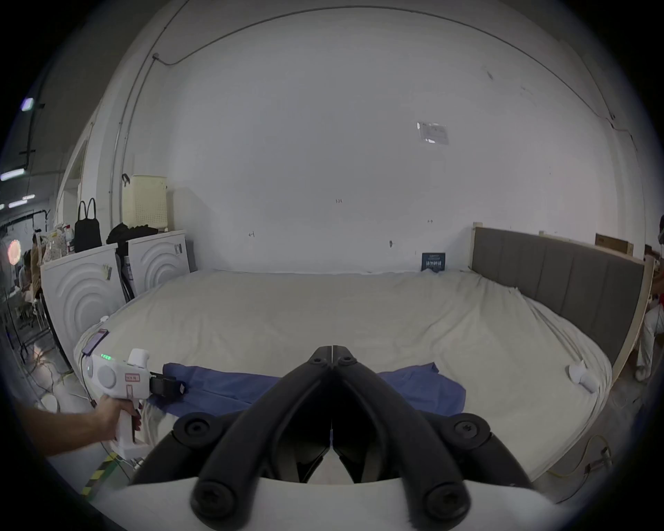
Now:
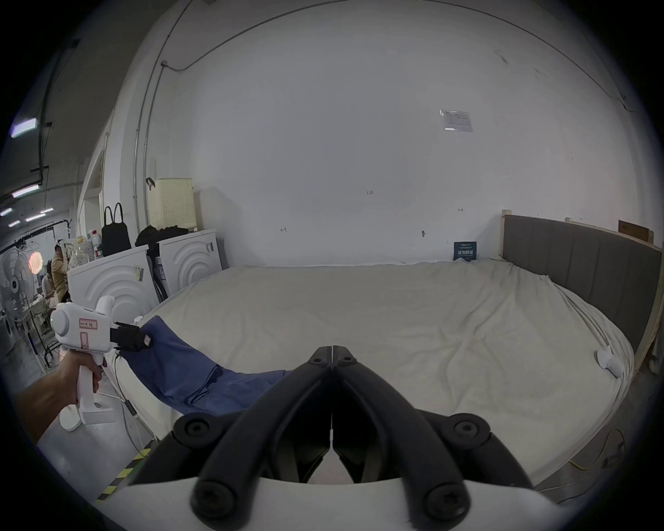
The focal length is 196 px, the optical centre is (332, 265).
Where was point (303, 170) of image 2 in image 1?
[274, 175]
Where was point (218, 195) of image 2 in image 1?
[190, 196]
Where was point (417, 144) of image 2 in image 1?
[390, 154]
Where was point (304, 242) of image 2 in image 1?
[271, 248]
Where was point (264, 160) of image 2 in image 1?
[237, 163]
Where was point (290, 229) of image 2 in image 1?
[258, 234]
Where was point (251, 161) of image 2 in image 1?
[225, 163]
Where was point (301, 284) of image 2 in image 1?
[263, 291]
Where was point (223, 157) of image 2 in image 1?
[198, 157]
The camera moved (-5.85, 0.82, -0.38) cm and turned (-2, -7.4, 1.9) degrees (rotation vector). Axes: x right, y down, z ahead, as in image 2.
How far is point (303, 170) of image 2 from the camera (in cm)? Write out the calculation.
In image 1: (274, 175)
Lens distortion: too large to triangulate
Estimated depth: about 128.5 cm
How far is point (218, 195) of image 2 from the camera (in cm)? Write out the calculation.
In image 1: (190, 196)
Lens distortion: too large to triangulate
Estimated depth: about 150.5 cm
